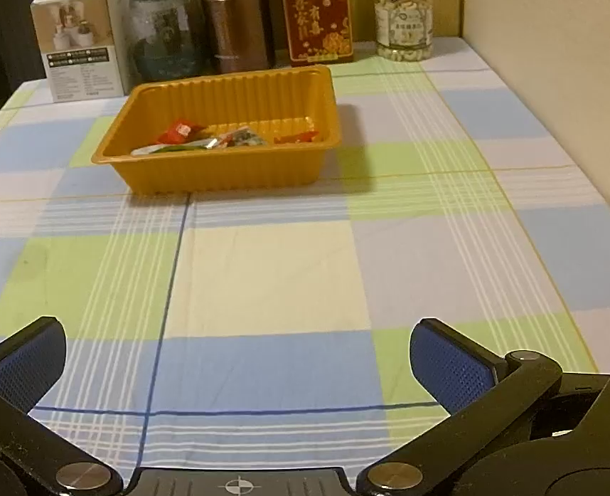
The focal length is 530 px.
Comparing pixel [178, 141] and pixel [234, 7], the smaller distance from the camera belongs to pixel [178, 141].
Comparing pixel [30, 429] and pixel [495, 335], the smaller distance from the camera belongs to pixel [30, 429].
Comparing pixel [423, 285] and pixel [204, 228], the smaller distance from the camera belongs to pixel [423, 285].
